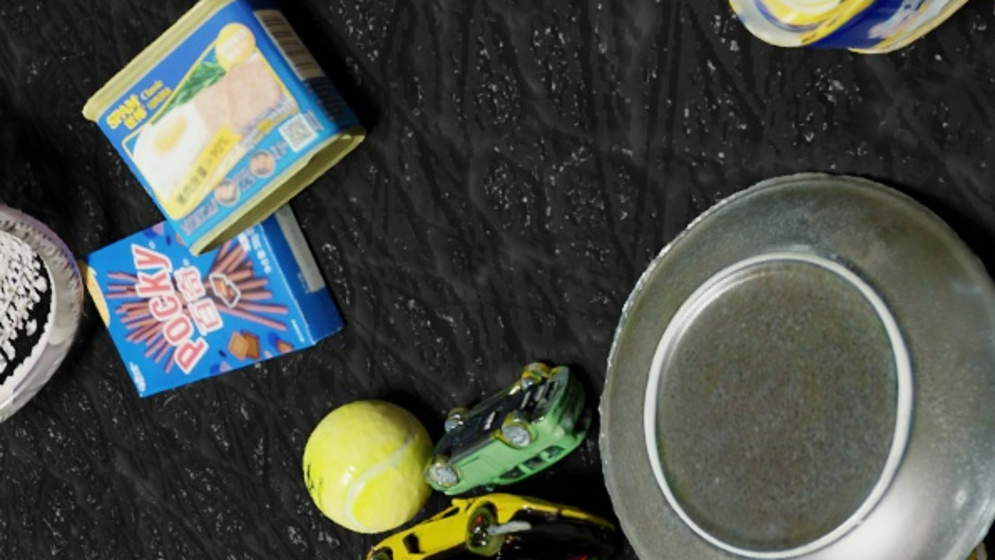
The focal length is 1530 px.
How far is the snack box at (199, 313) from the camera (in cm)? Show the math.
Opposite edges: (105, 324), (315, 261)
True size: about 11.6 cm
Size in the image = sqrt((315 - 105)^2 + (324 - 261)^2) = 219 px
Depth = focal length * true size / size in the image = 1530 * 11.6 / 219 = 81.0 cm
